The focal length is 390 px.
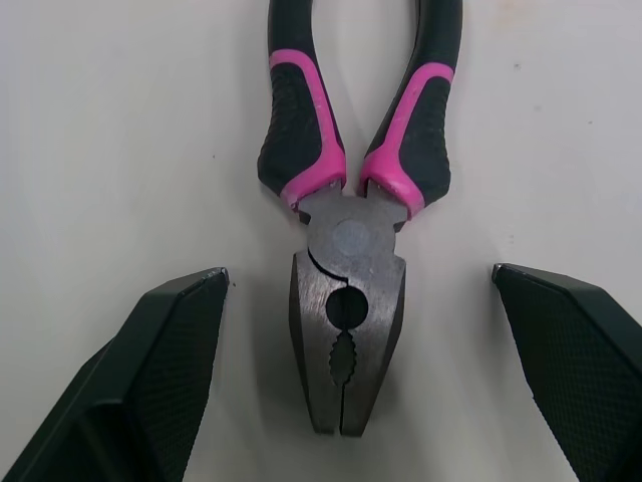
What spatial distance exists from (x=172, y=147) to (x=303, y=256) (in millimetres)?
55

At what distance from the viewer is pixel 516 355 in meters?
0.098

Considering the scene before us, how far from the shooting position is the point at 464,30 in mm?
124

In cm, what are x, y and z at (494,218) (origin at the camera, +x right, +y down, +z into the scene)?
(4.4, -0.6, 10.7)

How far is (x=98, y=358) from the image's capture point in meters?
0.062

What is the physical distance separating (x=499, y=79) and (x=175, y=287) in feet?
0.354

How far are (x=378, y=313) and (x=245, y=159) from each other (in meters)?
0.059

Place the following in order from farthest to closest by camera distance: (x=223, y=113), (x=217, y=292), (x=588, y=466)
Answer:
(x=223, y=113) > (x=217, y=292) > (x=588, y=466)

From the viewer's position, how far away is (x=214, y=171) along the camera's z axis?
11.1 centimetres

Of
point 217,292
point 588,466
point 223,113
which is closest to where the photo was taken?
point 588,466

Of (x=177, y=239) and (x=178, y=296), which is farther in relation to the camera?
(x=177, y=239)

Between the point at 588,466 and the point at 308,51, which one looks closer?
the point at 588,466

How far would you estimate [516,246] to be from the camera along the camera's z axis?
0.105m

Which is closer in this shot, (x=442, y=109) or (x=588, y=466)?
(x=588, y=466)

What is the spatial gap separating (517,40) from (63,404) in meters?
0.147

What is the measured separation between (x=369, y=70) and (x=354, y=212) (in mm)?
51

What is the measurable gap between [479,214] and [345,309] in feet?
0.155

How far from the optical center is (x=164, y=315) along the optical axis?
0.068m

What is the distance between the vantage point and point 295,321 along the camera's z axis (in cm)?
8.5

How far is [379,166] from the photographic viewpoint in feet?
0.314

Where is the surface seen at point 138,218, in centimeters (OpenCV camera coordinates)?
(-5.2, -0.6, 10.8)

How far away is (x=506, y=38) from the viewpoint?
12.4 cm

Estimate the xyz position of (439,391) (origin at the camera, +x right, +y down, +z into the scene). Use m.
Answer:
(0.027, 0.036, 0.096)
